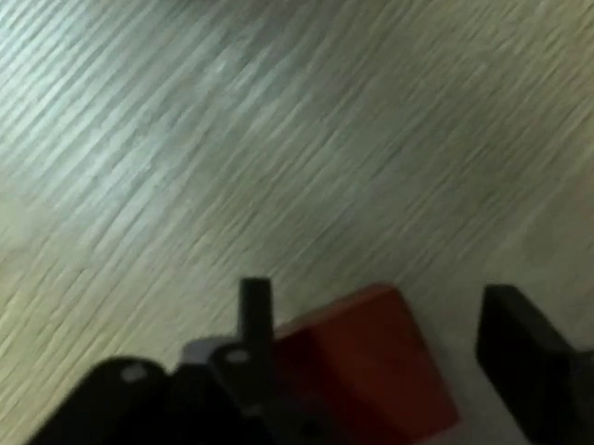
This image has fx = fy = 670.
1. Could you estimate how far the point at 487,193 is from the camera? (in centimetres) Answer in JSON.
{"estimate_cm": 22.0}
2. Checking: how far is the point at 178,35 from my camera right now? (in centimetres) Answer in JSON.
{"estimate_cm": 22.1}
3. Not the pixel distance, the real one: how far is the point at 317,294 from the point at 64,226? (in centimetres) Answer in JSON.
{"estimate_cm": 8.6}
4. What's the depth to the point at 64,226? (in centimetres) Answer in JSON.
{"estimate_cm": 21.6}
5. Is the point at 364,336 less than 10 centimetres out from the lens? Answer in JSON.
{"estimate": false}
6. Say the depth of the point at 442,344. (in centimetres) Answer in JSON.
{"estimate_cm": 21.7}
